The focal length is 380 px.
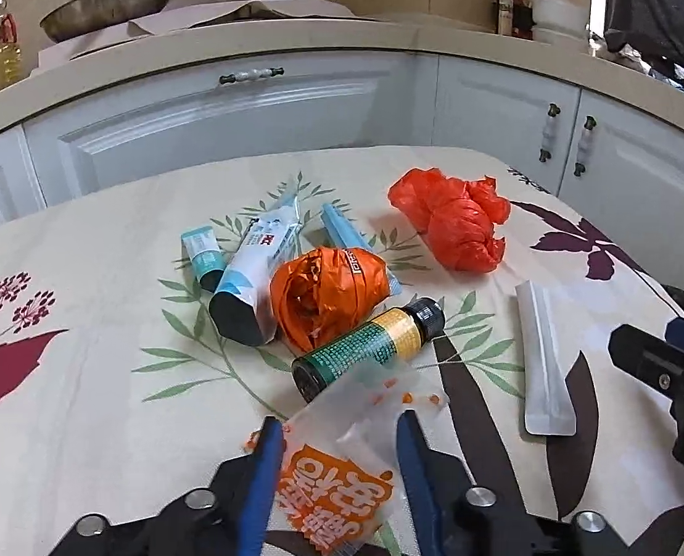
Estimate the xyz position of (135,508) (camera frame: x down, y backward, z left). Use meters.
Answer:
(0.080, -0.102, 0.075)

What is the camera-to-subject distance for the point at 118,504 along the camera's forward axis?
0.336ft

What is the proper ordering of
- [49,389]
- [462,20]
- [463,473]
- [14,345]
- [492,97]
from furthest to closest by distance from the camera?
1. [462,20]
2. [492,97]
3. [14,345]
4. [49,389]
5. [463,473]

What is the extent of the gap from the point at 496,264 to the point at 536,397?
0.090 meters

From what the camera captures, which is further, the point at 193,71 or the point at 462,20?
the point at 462,20

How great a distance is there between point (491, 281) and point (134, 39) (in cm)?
62.6

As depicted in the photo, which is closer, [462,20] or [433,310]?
[433,310]

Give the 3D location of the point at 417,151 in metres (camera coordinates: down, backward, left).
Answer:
(-0.149, -0.420, -0.086)

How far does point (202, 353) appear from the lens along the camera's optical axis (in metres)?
0.166

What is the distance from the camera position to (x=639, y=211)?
50.2cm

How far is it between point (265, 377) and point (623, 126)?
0.674m

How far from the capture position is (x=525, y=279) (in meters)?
0.216

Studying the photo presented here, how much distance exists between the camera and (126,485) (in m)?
0.110

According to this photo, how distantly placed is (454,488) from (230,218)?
250mm

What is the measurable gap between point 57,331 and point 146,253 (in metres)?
0.086

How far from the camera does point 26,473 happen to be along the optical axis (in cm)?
10.5

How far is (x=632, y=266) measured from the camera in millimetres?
238

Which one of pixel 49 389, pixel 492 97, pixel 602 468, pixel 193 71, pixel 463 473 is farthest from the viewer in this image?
pixel 492 97

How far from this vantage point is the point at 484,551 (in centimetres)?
5.4

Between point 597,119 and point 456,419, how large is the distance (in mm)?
645

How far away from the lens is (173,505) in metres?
0.066

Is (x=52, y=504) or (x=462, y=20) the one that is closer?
(x=52, y=504)

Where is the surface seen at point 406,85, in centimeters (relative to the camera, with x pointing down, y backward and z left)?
(-45.9, -80.4, -14.8)
